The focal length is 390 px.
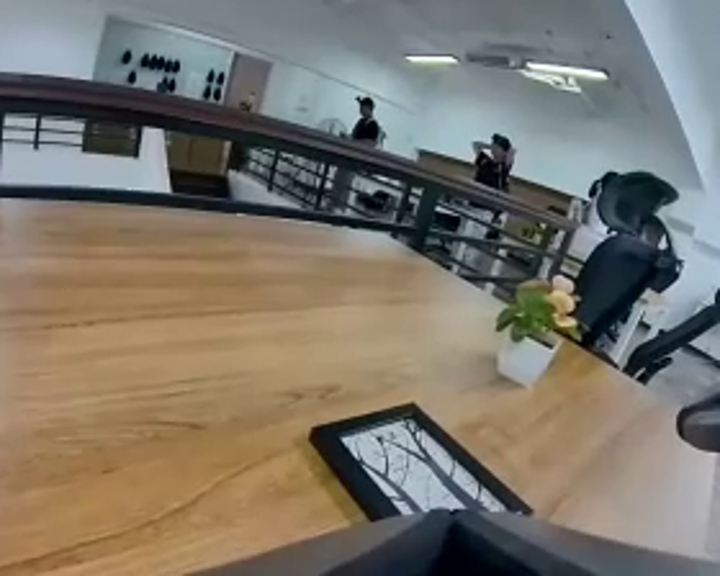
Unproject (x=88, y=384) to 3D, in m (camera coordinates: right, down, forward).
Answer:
(-0.224, 0.073, 0.292)

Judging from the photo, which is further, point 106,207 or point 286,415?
point 106,207

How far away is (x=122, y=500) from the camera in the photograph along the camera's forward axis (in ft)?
0.69

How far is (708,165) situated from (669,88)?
234.9 centimetres

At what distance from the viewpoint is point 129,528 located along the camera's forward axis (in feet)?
0.63

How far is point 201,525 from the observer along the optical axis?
208mm

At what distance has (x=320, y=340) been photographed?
1.519ft

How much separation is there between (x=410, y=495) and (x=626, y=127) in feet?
18.64

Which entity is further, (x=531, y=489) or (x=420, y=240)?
(x=420, y=240)

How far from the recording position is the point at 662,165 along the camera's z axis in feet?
12.78

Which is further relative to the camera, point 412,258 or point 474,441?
point 412,258

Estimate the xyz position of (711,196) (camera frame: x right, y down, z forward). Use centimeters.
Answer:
(433.9, -128.9, 363.1)

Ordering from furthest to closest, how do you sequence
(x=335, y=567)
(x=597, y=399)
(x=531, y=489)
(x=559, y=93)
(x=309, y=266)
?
1. (x=559, y=93)
2. (x=309, y=266)
3. (x=597, y=399)
4. (x=531, y=489)
5. (x=335, y=567)

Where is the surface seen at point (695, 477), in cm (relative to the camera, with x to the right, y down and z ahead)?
(42.0, 24.1, 34.2)

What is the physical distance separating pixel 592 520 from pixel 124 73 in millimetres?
7274

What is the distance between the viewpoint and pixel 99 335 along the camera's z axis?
1.166ft

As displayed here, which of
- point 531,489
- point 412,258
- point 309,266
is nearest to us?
point 531,489

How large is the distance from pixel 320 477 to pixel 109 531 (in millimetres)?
142

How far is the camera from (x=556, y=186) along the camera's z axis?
489.1 centimetres

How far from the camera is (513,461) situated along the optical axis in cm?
32.6

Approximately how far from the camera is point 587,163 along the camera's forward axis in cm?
457.6

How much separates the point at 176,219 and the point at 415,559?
79.8cm

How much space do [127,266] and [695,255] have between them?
5591 millimetres
